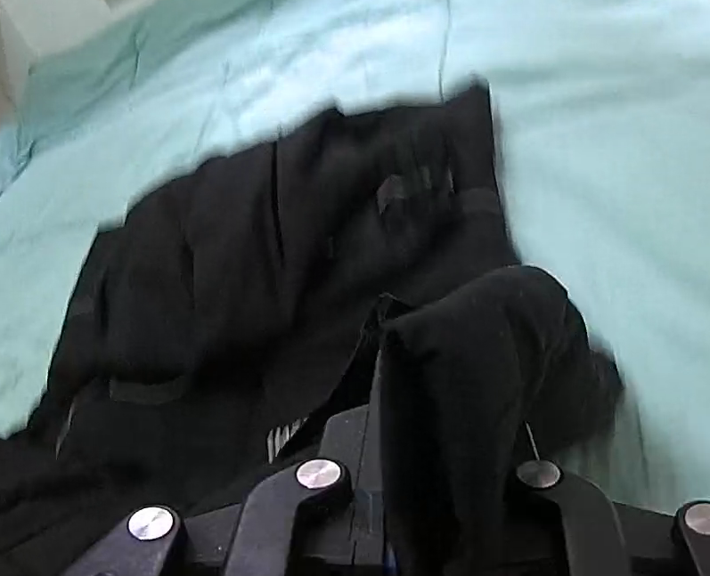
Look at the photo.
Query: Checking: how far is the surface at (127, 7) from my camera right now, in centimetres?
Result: Roughly 105.3 cm
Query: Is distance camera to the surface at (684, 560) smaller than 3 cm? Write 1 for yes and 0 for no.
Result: 0
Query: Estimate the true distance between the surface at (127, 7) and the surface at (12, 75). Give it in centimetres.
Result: Roughly 48.0 cm
